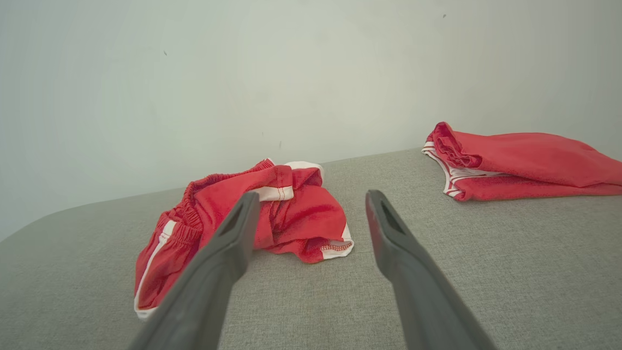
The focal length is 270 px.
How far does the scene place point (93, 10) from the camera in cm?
56.0

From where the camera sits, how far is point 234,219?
9.4cm

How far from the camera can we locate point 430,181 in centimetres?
34.3

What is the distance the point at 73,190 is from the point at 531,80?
116.5 cm

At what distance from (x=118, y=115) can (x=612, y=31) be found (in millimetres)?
1083

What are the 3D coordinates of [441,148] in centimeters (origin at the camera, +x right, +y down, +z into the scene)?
(19.2, -4.0, 38.5)

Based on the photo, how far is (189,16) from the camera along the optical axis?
1.804ft

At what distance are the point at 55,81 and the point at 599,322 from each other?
0.972m

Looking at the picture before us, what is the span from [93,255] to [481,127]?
2.443 feet

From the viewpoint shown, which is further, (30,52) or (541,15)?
(30,52)

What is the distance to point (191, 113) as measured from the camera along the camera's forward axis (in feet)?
2.060

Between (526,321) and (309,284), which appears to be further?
(309,284)

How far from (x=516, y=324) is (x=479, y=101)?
20.58 inches

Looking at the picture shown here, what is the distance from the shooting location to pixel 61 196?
750 millimetres

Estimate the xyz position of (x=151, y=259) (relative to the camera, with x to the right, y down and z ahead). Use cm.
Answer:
(-13.9, 7.4, 23.1)

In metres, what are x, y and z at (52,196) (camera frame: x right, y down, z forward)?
(-0.738, 0.060, 0.755)

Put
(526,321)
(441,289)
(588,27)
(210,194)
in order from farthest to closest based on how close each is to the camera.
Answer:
(588,27), (210,194), (526,321), (441,289)

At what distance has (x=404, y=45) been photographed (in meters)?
0.536

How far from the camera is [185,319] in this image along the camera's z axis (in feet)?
0.190

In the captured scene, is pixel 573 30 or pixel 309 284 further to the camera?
pixel 573 30

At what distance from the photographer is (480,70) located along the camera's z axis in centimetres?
54.0

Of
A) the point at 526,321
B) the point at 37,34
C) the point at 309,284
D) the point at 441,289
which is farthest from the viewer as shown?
the point at 37,34

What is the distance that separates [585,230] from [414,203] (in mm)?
157
